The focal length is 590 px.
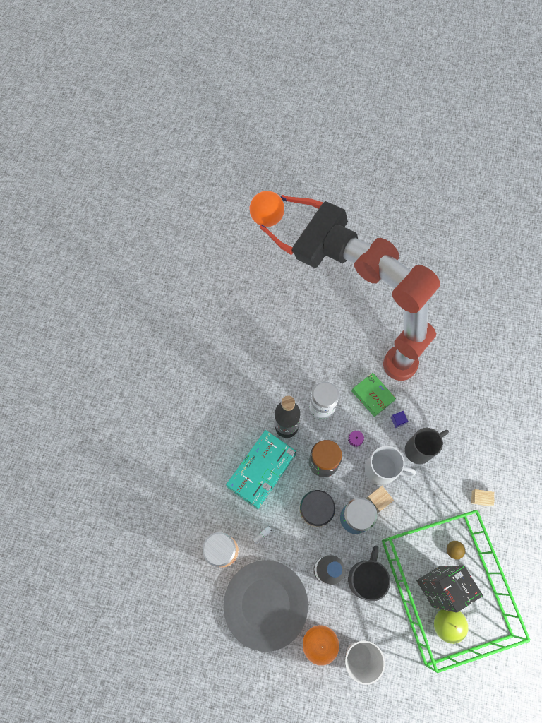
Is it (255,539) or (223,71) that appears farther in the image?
(223,71)

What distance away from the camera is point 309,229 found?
1.343 metres

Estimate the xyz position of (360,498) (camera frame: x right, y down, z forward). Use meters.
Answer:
(0.205, 0.313, 1.357)

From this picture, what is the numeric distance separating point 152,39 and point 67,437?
53.02 inches

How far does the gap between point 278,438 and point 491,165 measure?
1.066 m

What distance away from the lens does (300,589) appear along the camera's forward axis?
138.2 cm

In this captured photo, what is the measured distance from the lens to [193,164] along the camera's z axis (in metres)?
1.802

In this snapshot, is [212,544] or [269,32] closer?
[212,544]

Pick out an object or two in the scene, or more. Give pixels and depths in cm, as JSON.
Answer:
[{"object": "gear", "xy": [358, 437], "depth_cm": 149.2}, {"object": "can", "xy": [324, 400], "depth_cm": 142.2}]

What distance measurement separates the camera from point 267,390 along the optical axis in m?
1.559

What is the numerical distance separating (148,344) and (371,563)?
2.617ft

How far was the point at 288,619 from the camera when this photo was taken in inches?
53.83

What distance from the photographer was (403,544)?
1426 mm

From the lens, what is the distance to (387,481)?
1405 millimetres

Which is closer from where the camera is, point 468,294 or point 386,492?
point 386,492

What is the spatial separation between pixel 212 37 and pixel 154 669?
1878mm

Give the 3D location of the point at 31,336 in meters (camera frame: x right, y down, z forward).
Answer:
(-0.652, -0.068, 1.619)

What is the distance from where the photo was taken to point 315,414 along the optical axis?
150.4cm
